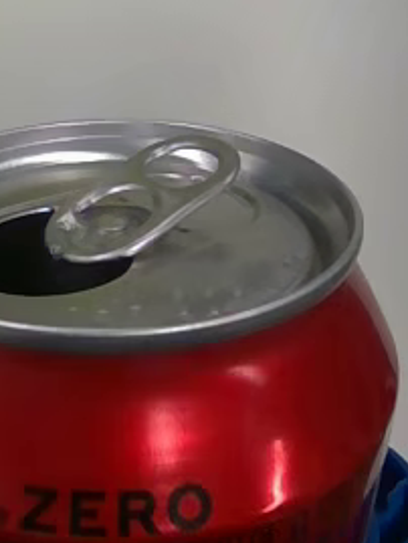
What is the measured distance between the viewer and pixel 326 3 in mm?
385

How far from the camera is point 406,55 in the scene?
0.387 meters

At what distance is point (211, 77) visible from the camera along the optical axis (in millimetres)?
367

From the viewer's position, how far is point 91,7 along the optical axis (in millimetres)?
363

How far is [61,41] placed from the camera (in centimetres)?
35.7

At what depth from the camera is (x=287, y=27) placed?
1.242ft

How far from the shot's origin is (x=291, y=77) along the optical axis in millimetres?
374

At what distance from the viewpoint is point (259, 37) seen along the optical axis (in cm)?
37.5

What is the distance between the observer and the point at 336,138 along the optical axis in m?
0.371

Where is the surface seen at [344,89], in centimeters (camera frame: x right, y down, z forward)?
(6.6, -8.7, 37.7)
